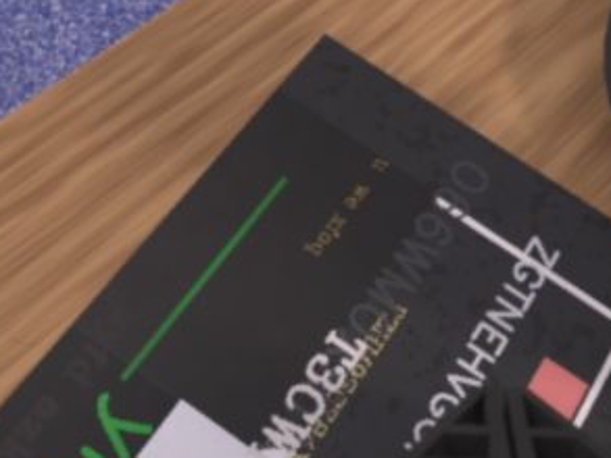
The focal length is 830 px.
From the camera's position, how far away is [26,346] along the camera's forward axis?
9.95 inches

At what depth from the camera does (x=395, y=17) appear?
288 mm

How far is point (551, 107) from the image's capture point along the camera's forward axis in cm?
27.7

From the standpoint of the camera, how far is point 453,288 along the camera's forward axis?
257 mm

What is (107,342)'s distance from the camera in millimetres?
253

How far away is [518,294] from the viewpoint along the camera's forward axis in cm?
25.6

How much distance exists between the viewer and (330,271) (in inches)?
10.18

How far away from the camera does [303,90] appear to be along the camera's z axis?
278 millimetres
